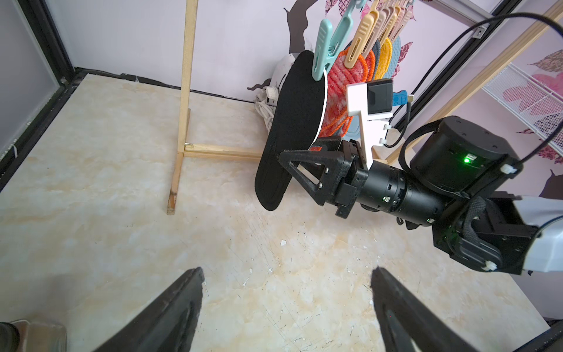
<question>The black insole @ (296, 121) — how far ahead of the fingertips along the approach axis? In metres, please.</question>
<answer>Approx. 0.201 metres.</answer>
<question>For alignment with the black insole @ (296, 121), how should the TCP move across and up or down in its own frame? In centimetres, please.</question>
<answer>1.7 centimetres right and 2.2 centimetres up.</answer>
